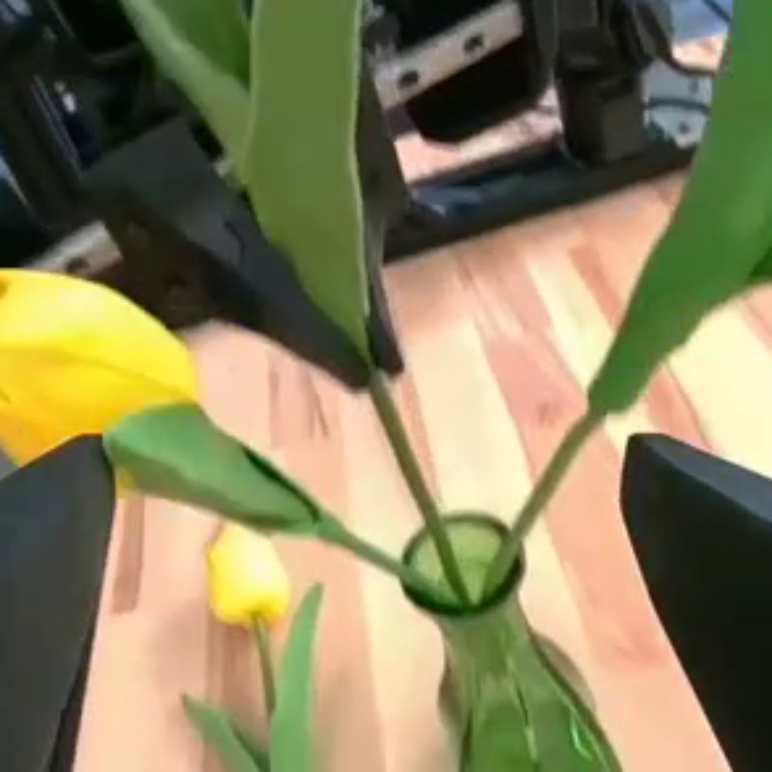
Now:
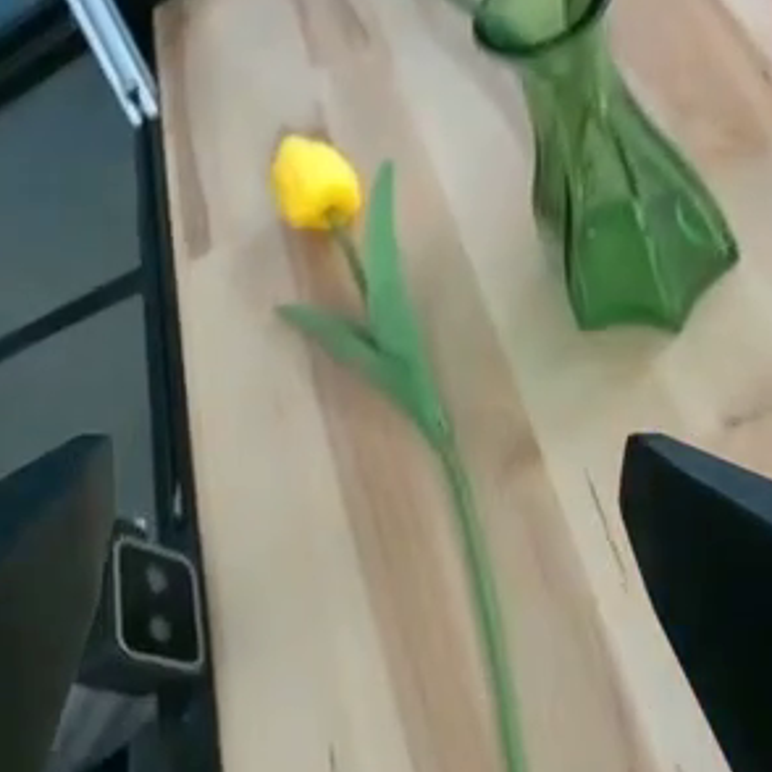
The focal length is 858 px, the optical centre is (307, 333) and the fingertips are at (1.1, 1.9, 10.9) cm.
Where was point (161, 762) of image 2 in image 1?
out of view
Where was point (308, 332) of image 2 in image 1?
[208, 735]
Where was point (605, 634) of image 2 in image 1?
out of view
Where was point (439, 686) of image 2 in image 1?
out of view
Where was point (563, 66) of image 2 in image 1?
[476, 622]
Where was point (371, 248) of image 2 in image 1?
[286, 668]
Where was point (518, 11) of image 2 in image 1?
[450, 555]
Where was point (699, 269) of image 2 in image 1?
out of view
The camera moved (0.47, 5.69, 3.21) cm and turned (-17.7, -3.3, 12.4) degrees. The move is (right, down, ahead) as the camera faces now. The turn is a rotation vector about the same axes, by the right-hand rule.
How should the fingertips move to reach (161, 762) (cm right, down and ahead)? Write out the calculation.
Same point in image 1: out of view, so can't triangulate
Estimated depth ≈ 29.8 cm
Right of the camera ≈ -5.1 cm
Down from the camera ≈ 15.1 cm
From the fingertips = (right, down, depth) − fingertips = (-5.1, 15.1, 29.8) − (1.1, 1.9, 10.9) = (-6.2, 13.2, 18.9) cm
Between the fingers? no
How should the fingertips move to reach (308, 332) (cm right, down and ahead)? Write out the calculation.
Same point in image 1: (208, 735)
Lens distortion: small
Without the rotation = (208, 735) rotated by (17.7, 3.3, -12.4) degrees = (318, 451)
Shift in y = 451 − 332 = 119 px
Pixels from centre = 451 − 333 = 118 px
Depth = (focal length × move down − pixels from centre × move ahead) ÷ shift = (858 × 5.69 − 118 × 3.21) ÷ 119 = (4882.02 − 378.78) ÷ 119 = 4503.24 ÷ 119 = 37.8 cm
Right of the camera = (x − centre x) × depth ÷ focal length = (308 − 307) × 37.8 ÷ 858 = 0.0 cm
Down from the camera = (y − centre y) × depth ÷ focal length = (332 − 333) × 37.8 ÷ 858 = 0.0 cm
From the fingertips = (right, down, depth) − fingertips = (0.0, 0.0, 37.8) − (1.1, 1.9, 10.9) = (-1.1, -1.9, 26.9) cm
Between the fingers? no
